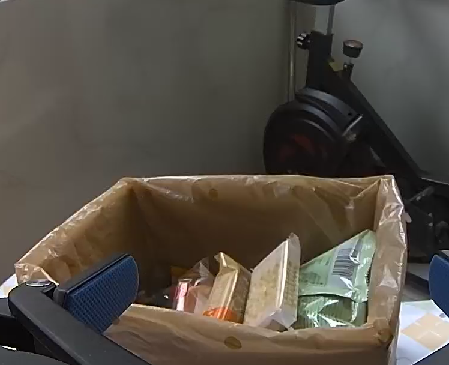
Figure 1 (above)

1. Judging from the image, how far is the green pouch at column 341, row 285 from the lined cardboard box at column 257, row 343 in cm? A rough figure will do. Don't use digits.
twelve centimetres
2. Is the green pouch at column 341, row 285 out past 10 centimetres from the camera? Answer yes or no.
yes
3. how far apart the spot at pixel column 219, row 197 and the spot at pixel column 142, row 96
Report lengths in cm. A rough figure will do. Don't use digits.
ninety-three centimetres
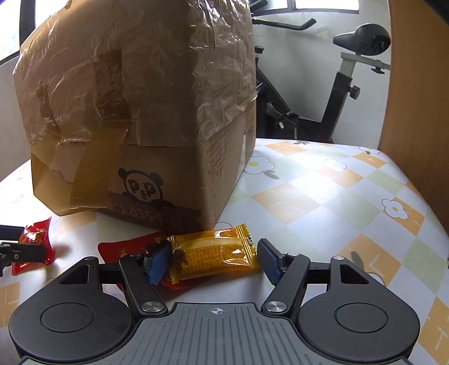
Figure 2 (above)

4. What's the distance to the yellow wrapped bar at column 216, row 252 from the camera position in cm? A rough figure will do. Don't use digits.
fifteen centimetres
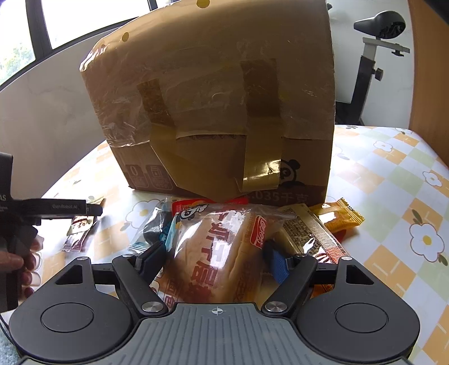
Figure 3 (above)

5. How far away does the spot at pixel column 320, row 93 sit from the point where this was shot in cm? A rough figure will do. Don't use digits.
fourteen centimetres
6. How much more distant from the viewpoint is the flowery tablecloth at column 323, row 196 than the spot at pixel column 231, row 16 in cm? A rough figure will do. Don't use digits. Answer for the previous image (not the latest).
nine centimetres
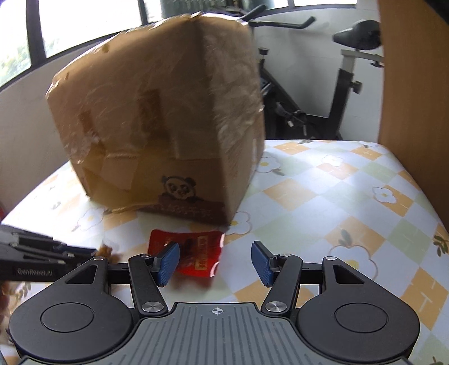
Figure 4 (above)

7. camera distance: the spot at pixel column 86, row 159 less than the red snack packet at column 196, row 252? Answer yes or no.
no
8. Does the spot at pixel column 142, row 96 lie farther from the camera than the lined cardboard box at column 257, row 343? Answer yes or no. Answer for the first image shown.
yes
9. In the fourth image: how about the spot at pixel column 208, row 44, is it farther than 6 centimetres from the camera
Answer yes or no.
yes
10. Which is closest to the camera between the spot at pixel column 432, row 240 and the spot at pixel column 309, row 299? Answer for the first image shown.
the spot at pixel column 309, row 299
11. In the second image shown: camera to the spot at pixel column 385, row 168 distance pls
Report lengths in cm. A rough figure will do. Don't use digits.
twenty-six centimetres
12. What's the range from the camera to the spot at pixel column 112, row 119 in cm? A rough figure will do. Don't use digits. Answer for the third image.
twenty-three centimetres
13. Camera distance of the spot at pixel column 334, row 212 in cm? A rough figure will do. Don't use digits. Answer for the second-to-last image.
nineteen centimetres
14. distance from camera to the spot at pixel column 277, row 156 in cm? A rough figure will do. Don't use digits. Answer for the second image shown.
thirty centimetres
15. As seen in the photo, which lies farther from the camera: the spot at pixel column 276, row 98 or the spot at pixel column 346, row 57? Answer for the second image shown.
the spot at pixel column 276, row 98
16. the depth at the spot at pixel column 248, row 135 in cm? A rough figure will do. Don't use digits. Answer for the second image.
twenty-six centimetres
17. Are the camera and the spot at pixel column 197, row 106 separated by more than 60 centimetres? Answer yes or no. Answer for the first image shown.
yes
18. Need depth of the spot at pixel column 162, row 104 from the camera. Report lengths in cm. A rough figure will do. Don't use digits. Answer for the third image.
nineteen centimetres
